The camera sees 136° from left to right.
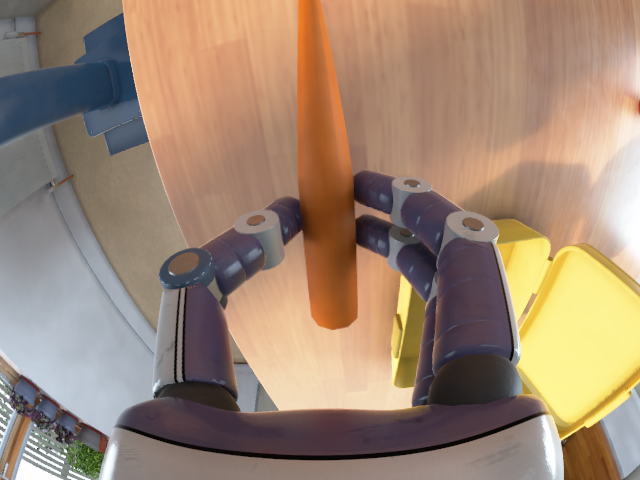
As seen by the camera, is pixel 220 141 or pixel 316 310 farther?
pixel 220 141

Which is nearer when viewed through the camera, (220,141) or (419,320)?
(220,141)

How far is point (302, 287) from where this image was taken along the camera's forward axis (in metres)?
0.242

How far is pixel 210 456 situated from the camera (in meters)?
0.025

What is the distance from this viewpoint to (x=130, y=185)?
1092 millimetres

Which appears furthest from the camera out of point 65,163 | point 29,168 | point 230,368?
point 65,163

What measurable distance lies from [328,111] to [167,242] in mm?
1442

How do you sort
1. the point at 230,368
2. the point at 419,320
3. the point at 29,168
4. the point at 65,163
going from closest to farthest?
1. the point at 230,368
2. the point at 419,320
3. the point at 29,168
4. the point at 65,163

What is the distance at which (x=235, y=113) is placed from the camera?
0.158 metres

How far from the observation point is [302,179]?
10.7 cm

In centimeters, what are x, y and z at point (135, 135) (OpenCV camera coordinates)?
(-67.6, -38.3, 77.9)

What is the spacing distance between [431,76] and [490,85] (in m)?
0.048

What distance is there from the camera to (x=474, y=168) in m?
0.180

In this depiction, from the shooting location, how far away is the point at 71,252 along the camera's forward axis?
105.3 centimetres

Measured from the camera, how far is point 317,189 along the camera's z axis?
10.4 cm

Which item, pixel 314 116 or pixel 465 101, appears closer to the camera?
pixel 314 116

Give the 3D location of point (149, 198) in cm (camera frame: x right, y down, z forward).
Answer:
(-83.8, -20.4, 113.7)

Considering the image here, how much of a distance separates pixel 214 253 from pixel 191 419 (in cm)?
6.2

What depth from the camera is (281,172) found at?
0.598ft

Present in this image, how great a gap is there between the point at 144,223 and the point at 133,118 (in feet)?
2.233

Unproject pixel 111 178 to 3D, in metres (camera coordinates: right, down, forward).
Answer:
(-1.056, -0.311, 1.061)

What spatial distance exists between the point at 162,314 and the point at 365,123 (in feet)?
0.515

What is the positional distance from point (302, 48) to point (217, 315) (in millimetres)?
96
